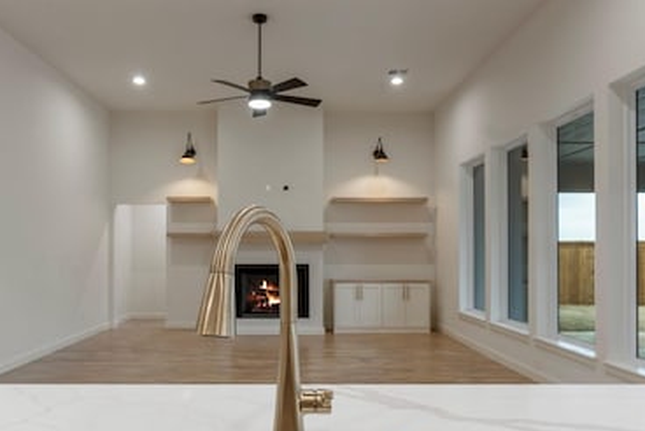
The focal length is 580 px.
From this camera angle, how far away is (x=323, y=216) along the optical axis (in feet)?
26.5

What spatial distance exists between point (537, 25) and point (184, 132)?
4.96 m

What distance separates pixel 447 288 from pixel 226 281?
707 centimetres

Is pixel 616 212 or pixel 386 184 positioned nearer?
pixel 616 212

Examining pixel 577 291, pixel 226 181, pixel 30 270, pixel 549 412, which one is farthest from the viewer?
pixel 226 181

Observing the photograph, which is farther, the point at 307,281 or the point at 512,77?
the point at 307,281

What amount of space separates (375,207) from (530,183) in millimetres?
3489

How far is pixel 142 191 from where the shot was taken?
8.13m

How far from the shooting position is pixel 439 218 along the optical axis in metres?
8.08

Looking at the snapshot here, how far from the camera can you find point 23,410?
0.97 m

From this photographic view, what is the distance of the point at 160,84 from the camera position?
6.95 meters

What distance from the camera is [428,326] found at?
7747mm

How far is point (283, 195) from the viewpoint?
783 centimetres

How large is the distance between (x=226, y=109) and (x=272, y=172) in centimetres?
104

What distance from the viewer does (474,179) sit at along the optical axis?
706 centimetres

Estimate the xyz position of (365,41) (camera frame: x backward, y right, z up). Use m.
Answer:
(-5.70, 0.40, 1.66)

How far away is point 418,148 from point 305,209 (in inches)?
74.2

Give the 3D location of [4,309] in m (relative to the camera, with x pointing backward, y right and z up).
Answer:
(-4.93, -2.82, -0.83)

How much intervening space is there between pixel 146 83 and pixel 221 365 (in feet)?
11.7

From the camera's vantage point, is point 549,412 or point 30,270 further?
point 30,270

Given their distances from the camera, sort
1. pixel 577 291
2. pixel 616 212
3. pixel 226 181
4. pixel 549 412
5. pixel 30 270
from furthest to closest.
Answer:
pixel 226 181 → pixel 30 270 → pixel 577 291 → pixel 616 212 → pixel 549 412

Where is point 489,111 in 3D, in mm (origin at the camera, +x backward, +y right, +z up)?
(-6081, 1698, 1048)

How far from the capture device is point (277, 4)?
191 inches
